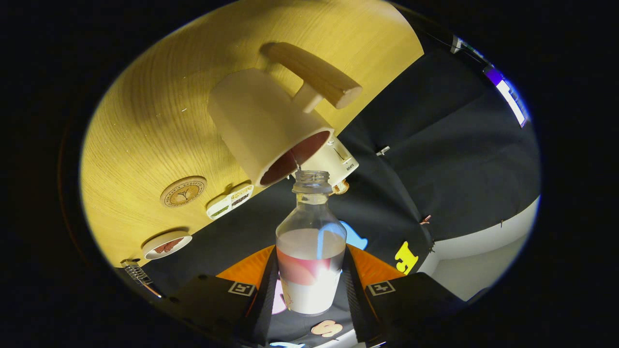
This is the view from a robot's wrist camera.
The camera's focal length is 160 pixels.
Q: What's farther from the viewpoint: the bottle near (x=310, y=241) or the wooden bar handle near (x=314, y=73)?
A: The bottle.
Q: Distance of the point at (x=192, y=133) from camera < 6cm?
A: No.
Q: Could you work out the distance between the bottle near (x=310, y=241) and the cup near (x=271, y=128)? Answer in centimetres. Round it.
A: 9cm.
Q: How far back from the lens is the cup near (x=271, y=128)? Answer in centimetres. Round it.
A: 9cm.
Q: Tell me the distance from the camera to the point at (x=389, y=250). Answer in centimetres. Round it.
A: 88cm.
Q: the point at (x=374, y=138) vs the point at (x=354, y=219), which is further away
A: The point at (x=374, y=138).
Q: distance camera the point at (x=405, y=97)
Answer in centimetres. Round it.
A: 78cm.
